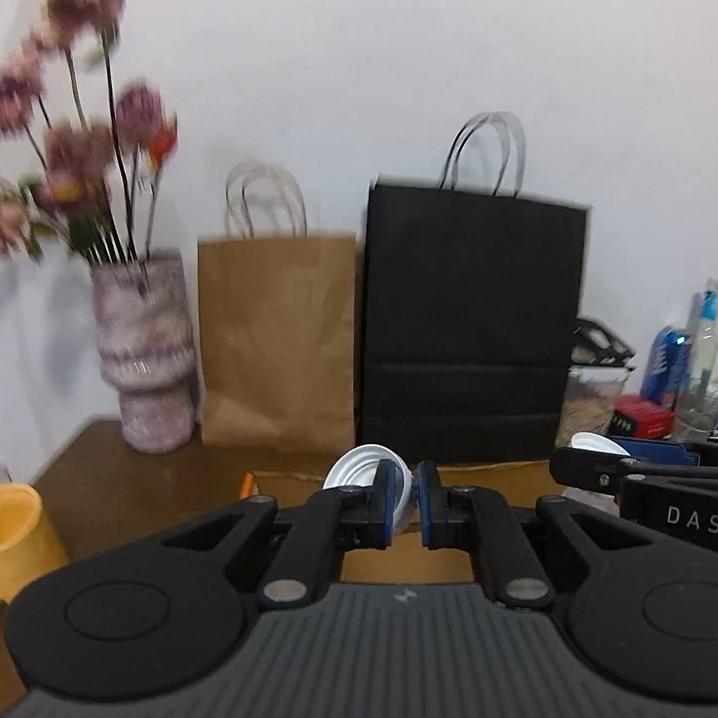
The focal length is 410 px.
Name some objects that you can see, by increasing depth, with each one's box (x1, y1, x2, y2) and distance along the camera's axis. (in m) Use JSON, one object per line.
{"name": "pink flower", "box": [115, 82, 165, 152], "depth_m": 0.256}
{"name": "brown cardboard box", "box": [256, 462, 563, 584], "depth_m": 0.342}
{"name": "marbled vase", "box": [92, 254, 196, 453], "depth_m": 0.401}
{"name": "black paper bag", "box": [359, 114, 587, 462], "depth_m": 0.446}
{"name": "brown paper bag", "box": [198, 163, 355, 455], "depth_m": 0.465}
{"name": "clear plastic container", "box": [556, 366, 633, 446], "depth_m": 0.519}
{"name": "red box", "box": [609, 395, 675, 439], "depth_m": 0.562}
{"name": "blue can", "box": [641, 326, 691, 410], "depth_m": 0.604}

